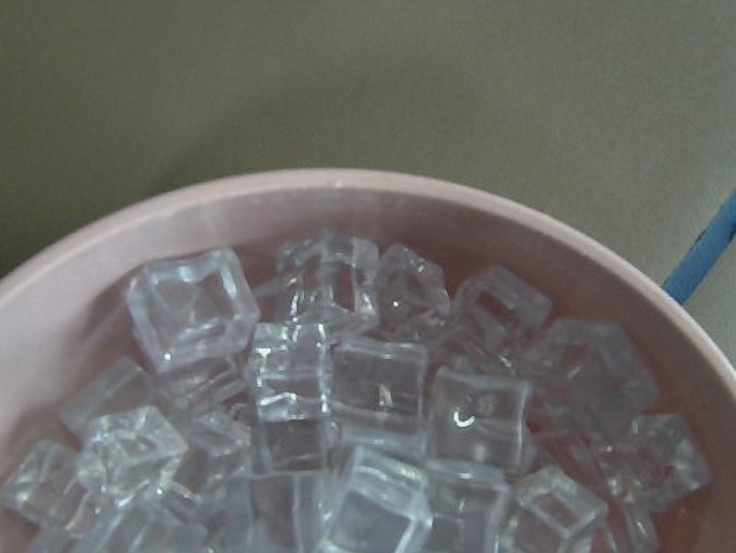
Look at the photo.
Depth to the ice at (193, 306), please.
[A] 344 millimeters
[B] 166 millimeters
B

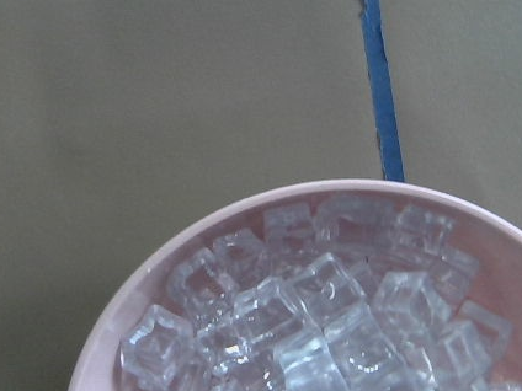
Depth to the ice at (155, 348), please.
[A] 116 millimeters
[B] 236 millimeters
B

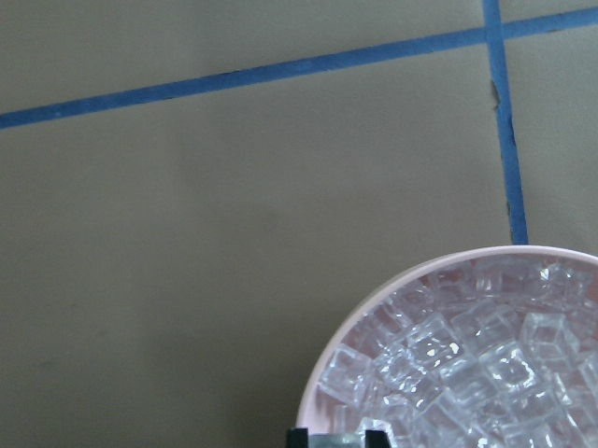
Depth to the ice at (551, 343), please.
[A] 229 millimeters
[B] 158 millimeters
A

